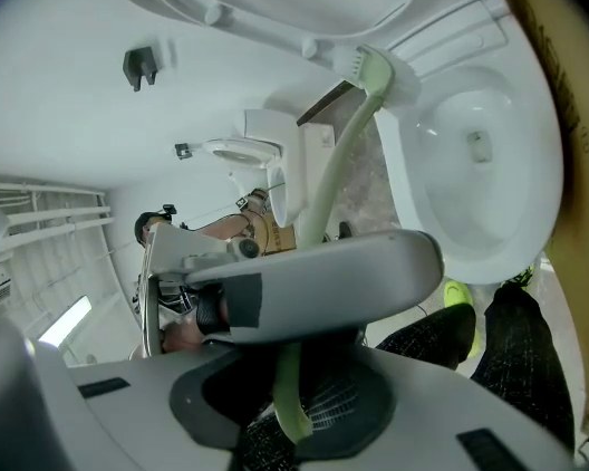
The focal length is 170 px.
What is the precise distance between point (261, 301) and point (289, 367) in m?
0.059

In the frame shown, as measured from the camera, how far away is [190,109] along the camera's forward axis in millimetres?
937

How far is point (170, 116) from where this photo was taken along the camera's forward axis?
93.1cm

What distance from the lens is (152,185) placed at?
2.213 meters

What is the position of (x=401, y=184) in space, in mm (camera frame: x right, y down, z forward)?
(252, -124, 361)

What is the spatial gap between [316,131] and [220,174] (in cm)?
197.4

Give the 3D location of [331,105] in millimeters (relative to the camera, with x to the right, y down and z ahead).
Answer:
(289, -989, 1114)

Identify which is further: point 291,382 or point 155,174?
point 155,174

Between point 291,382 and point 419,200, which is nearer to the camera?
point 291,382

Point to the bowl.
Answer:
(479,180)

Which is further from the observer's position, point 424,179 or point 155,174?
point 155,174

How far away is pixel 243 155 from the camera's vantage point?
43.81 inches

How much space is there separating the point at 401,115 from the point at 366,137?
2.312 feet

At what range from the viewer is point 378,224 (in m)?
0.959

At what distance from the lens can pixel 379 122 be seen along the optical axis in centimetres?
37.1

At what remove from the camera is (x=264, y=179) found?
88.56 inches

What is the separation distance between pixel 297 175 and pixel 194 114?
3.013ft

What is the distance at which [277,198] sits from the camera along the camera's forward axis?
1.239 meters
